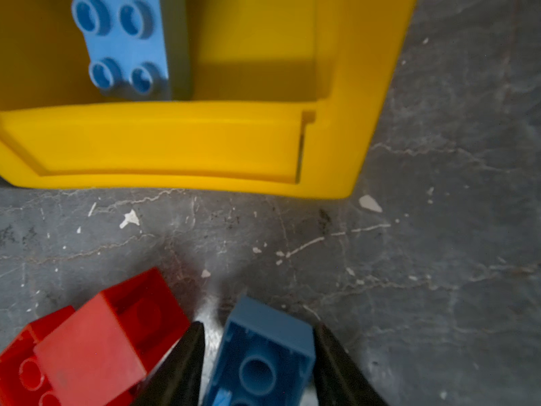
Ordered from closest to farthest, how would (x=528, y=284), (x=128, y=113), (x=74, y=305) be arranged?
(x=128, y=113)
(x=528, y=284)
(x=74, y=305)

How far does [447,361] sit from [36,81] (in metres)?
0.182

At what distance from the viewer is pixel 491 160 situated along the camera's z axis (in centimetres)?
8.9

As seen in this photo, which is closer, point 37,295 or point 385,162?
point 385,162

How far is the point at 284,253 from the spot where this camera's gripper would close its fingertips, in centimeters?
3.3

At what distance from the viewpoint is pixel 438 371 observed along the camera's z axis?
0.303 ft

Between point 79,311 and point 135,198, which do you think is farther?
point 135,198

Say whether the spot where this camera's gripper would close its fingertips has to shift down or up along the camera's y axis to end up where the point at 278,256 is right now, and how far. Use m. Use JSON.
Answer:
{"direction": "up", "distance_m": 0.029}

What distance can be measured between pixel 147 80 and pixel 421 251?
12.0 centimetres

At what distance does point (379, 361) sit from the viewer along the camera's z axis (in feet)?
0.312

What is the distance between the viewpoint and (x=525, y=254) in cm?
8.8

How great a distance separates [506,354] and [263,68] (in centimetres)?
14.0

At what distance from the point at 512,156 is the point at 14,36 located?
176mm

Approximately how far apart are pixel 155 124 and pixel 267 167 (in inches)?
1.26

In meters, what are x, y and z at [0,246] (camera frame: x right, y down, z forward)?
(-0.154, 0.023, 0.121)

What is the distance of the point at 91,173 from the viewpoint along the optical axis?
0.072 m

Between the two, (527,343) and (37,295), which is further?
(37,295)

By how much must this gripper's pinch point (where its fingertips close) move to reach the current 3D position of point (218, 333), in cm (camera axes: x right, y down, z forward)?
(-1.8, 0.6, 1.0)

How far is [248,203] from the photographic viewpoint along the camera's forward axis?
101mm

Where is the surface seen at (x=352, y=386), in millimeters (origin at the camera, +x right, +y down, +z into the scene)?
(23, 50, 67)

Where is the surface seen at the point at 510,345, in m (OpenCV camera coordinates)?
(0.089, 0.049, 0.089)

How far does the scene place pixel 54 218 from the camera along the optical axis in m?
0.116

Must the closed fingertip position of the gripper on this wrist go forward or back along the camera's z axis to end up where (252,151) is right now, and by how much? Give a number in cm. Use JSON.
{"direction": "back", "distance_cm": 3.3}

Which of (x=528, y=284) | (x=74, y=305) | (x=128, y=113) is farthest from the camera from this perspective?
(x=74, y=305)

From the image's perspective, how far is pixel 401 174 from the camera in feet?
0.305

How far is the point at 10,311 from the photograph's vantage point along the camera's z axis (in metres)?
0.121

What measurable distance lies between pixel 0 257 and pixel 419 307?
21.5 centimetres
